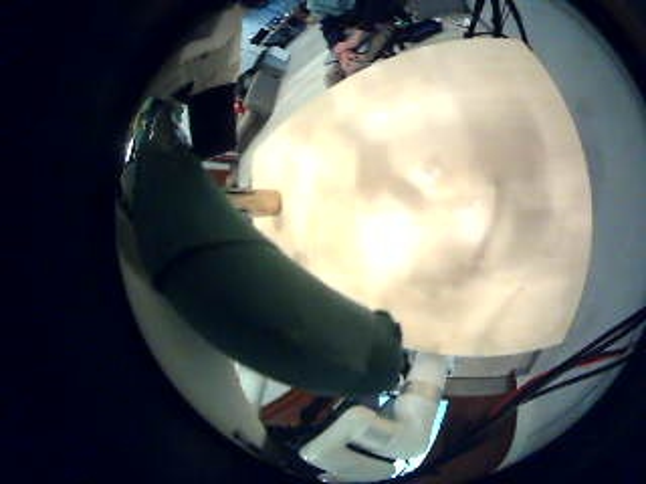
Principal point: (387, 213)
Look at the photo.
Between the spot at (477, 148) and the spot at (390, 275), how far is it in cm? 30.7
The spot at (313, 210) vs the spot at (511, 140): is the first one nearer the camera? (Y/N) N
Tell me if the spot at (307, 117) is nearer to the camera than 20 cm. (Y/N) N
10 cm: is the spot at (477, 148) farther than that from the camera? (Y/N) Y
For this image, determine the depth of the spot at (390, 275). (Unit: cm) 31.5
